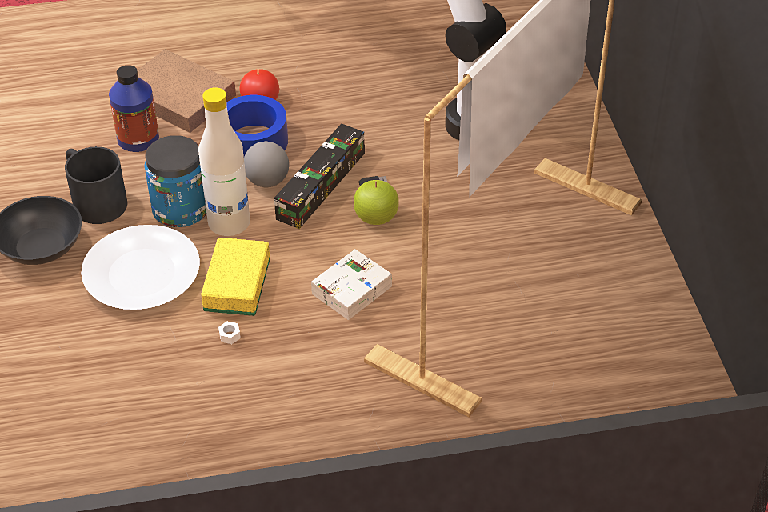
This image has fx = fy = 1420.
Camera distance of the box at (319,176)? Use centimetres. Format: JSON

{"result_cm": 202}

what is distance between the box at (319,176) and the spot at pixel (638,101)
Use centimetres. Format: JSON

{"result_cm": 47}

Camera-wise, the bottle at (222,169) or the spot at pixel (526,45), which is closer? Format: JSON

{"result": "spot at pixel (526,45)"}

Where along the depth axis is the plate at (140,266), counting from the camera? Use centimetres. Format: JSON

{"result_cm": 195}

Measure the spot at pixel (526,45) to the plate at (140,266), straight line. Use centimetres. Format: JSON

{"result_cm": 65}

